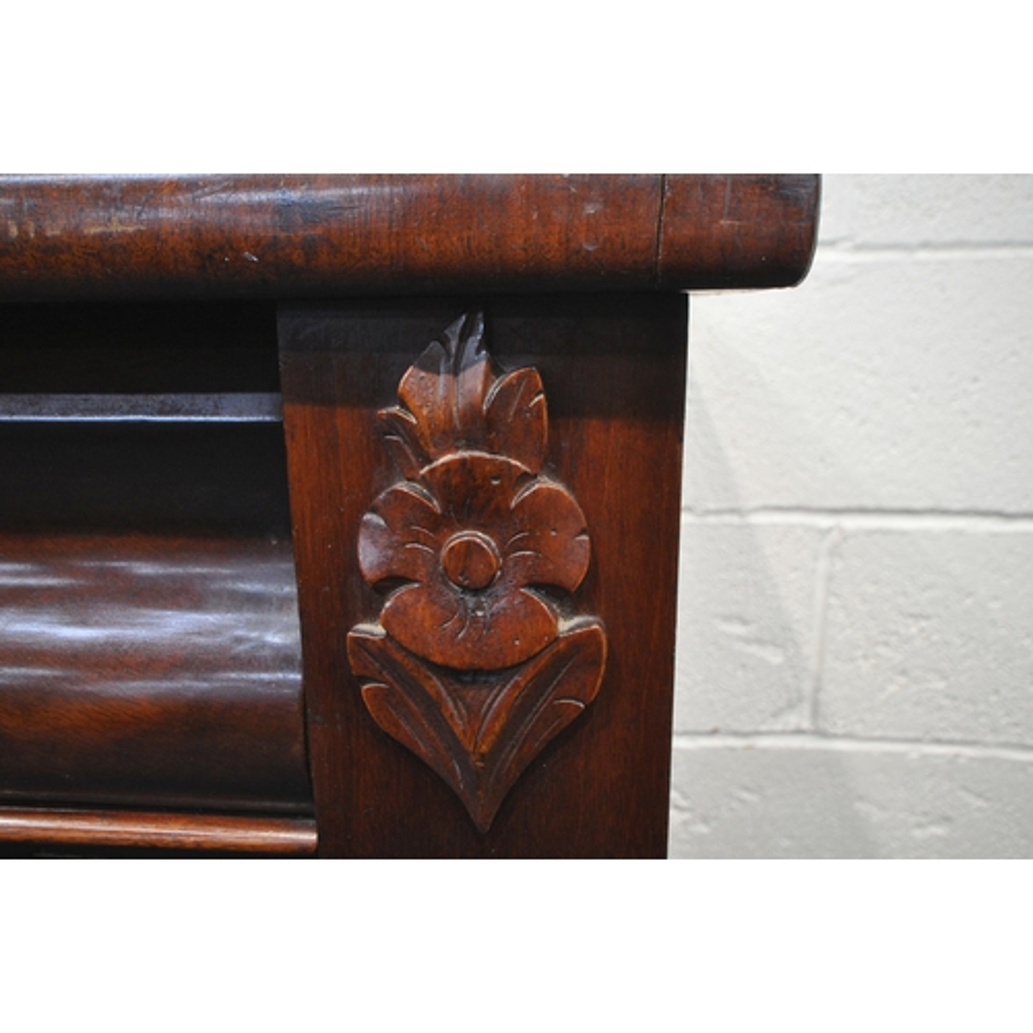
Let me know the depth of the surface at (689, 800).
[1] 110.7cm
[2] 241.7cm
[3] 528.0cm
[1] 110.7cm
What is the distance between the camera and the surface at (897, 684)?
[1] 104.6cm
[2] 61.6cm
[3] 21.3cm
[4] 36.3cm
[1] 104.6cm
Where along the depth axis is the carved floral motif, counting from the camera?
[1] 52.2cm
[2] 107.8cm
[1] 52.2cm
Distance, the white brick at pixel (744, 627) to the carved floral motif at pixel (474, 577)?
[1] 29.6cm
[2] 57.3cm
[2] 57.3cm
is the white brick at pixel (744, 627) closer than 170cm to the camera
[1] No
[2] Yes
[2] Yes
how far away is the carved flower petal at pixel (470, 627) from the camera in this shot
[1] 14.3cm
[2] 103.2cm
[3] 27.6cm
[4] 53.3cm
[4] 53.3cm
